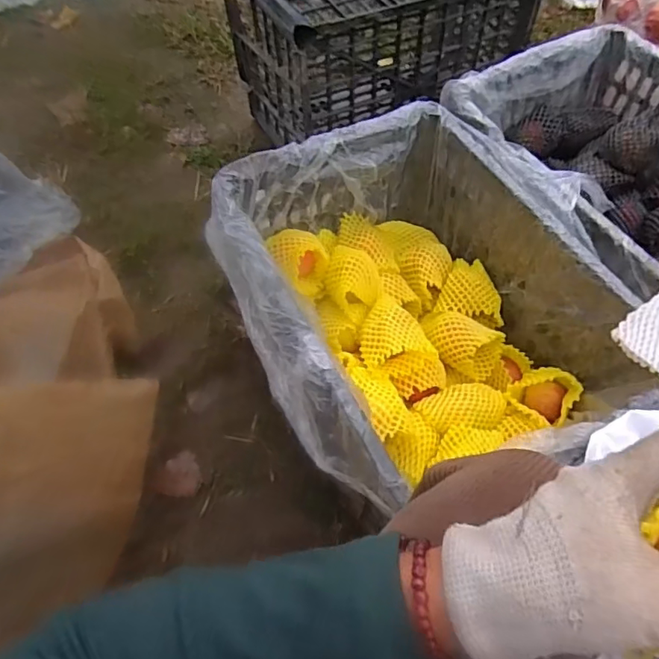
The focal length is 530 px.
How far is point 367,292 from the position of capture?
0.72 meters

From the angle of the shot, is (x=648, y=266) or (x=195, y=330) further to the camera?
(x=195, y=330)

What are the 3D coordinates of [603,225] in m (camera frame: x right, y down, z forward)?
(0.332, -0.126, 0.622)

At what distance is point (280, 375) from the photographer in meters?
0.57

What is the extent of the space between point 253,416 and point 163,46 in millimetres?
983

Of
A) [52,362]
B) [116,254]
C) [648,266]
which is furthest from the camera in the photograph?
[116,254]

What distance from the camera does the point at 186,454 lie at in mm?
787

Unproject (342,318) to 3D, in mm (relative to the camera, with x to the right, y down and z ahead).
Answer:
(19, -15, 710)

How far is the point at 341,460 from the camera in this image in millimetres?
516

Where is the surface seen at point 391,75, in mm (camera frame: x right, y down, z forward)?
(112, -454, 925)

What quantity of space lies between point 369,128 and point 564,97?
426mm

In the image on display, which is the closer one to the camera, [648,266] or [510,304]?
[648,266]

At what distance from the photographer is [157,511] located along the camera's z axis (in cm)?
74.8

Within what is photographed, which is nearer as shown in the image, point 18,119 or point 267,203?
point 267,203

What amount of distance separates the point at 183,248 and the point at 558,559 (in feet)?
2.98

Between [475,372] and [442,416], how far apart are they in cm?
9.3

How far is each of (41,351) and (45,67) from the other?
2.857 ft

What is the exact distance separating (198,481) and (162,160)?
27.52 inches

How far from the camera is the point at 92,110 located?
1.17 meters

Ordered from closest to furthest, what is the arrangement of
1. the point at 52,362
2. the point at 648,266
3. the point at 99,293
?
the point at 648,266, the point at 52,362, the point at 99,293

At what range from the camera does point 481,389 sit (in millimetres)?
675

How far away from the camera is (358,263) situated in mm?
727

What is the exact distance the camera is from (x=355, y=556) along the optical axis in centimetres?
24.0
